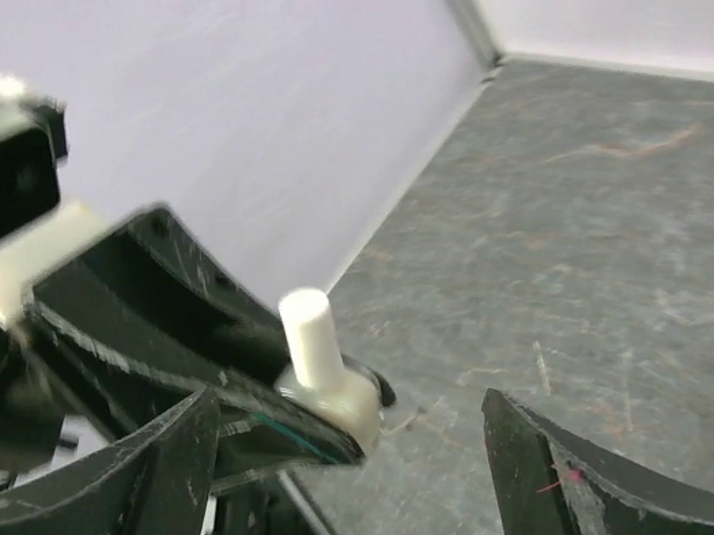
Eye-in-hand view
**Question:** Is the breadth of the white cap at pixel (305, 309) smaller than 3.2cm?
a) Yes
b) No
**Answer:** a

**Question:** How long is the white cap at pixel (305, 309) at its longest point?
a) 3.4cm
b) 9.7cm
c) 5.8cm
**Answer:** a

